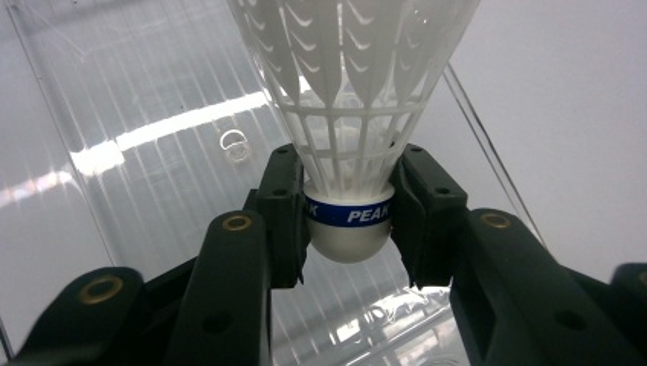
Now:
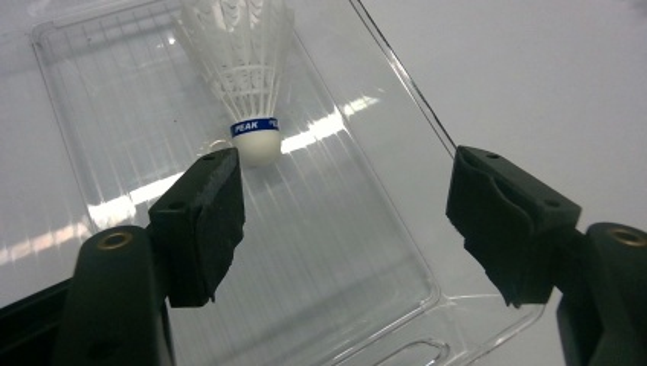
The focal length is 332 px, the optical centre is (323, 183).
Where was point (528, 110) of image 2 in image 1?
[563, 104]
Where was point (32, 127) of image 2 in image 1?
[19, 110]
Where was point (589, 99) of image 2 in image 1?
[629, 93]
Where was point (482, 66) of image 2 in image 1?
[519, 50]
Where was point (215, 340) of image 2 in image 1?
hidden
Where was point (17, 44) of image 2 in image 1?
out of view
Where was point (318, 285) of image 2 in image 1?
[335, 291]
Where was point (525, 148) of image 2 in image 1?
[555, 147]
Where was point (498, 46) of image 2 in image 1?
[538, 27]
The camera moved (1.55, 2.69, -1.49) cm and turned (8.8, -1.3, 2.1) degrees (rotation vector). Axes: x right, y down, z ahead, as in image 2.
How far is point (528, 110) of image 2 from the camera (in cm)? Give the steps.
Same point in image 1: (563, 104)
Lens distortion: small
With the camera's turn undone = (563, 104) rotated by (-8.8, 1.3, -2.1) degrees = (566, 147)
Parallax in x = 566 - 528 = 38 px
Pixels from centre = 566 - 323 = 243 px
Depth = (focal length * move right - pixels from centre * move ahead) / parallax = (332 * 1.55 - 243 * (-1.49)) / 38 = (514.6 - (-362.07)) / 38 = 876.67 / 38 = 23.1 cm
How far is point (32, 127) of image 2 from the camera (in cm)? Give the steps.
Same point in image 1: (19, 110)
Lens distortion: small
With the camera's turn undone = (19, 110) rotated by (-8.8, 1.3, -2.1) degrees = (37, 174)
Parallax in y = 174 - 127 = 47 px
Pixels from centre = 174 - 183 = -9 px
Depth = (focal length * move down - pixels from centre * move ahead) / parallax = (332 * 2.69 - (-9) * (-1.49)) / 47 = (893.08 - 13.41) / 47 = 879.67 / 47 = 18.7 cm
